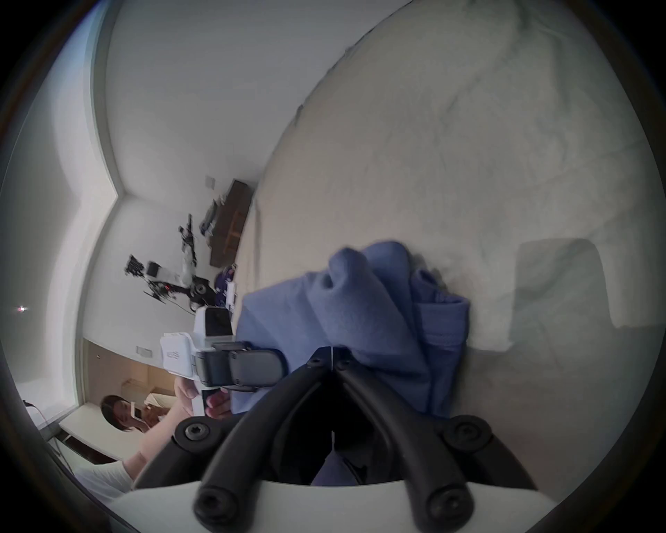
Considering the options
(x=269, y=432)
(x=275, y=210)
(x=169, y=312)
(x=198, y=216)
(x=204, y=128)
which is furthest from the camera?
(x=198, y=216)

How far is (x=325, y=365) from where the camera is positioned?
8.7 centimetres

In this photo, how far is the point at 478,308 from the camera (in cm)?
8.1

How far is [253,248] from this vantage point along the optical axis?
0.703m

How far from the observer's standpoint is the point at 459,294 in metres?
0.092

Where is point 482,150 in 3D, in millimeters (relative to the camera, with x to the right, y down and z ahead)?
(96, -75, 88)

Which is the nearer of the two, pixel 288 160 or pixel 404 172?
pixel 404 172

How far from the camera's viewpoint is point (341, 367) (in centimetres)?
8.4

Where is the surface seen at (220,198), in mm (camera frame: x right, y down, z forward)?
(-1105, -670, 1660)

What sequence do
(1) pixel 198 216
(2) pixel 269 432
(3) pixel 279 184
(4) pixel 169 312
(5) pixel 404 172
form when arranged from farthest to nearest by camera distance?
(1) pixel 198 216 > (4) pixel 169 312 > (3) pixel 279 184 > (5) pixel 404 172 > (2) pixel 269 432

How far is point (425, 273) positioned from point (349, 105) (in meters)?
0.373

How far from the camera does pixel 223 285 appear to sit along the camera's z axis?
988 mm

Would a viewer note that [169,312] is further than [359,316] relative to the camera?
Yes

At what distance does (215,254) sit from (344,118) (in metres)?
1.960

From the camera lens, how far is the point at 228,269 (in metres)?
1.039

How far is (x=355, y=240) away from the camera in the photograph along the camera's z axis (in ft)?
0.605

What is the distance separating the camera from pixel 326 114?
406 mm

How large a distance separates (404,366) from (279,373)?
12.9 cm

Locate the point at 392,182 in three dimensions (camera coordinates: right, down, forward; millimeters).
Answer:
(52, -73, 157)

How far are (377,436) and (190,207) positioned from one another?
2697 millimetres

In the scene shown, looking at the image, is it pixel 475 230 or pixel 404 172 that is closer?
pixel 475 230

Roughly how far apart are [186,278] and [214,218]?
66.6 cm

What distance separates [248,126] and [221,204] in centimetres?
85.2
